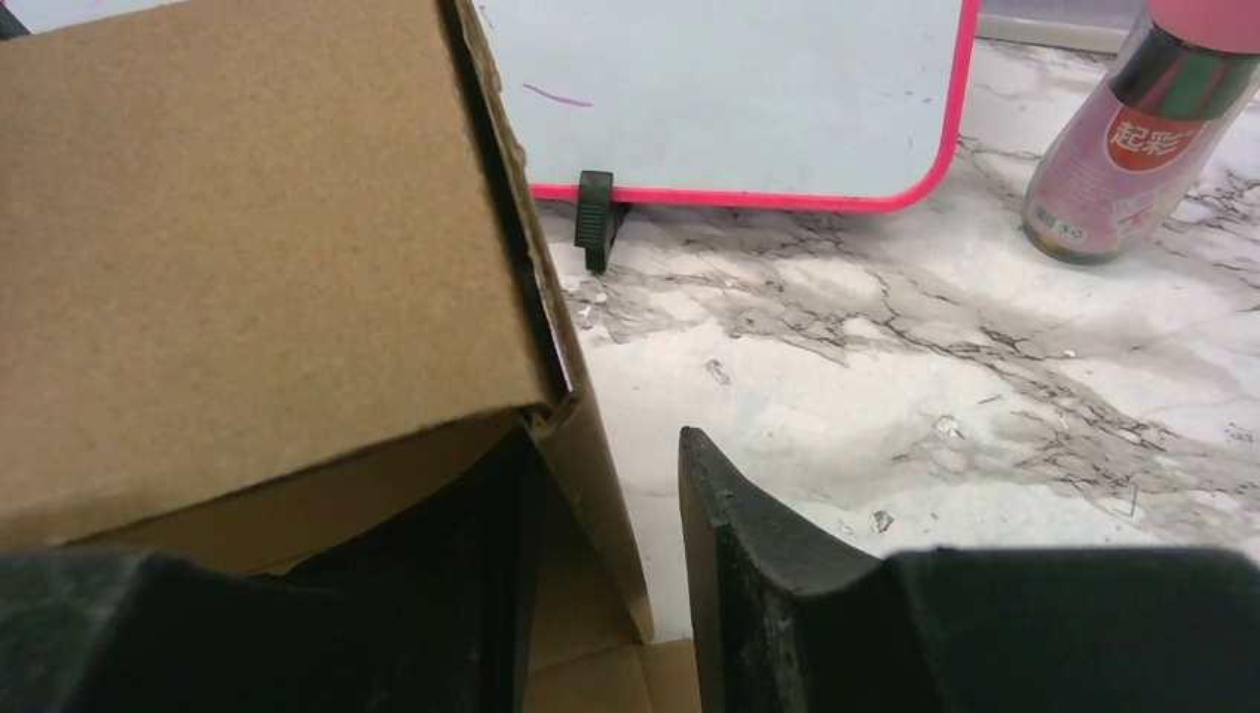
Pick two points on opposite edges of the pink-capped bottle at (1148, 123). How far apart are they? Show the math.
Actual span: about 4.4 cm
Opposite edges: (1095, 87), (1205, 161)
Span in pixels = sqrt((1205 - 1095)^2 + (161 - 87)^2) = 133 px
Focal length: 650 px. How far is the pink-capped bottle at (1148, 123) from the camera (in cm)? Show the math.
Depth = focal length * actual span / span in pixels = 650 * 4.4 / 133 = 21.5 cm
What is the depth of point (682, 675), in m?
0.19
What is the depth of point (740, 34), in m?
0.24
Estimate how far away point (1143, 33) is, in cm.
20.3
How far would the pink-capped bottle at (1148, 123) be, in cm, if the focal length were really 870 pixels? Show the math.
Depth = focal length * actual span / span in pixels = 870 * 4.4 / 133 = 28.8 cm
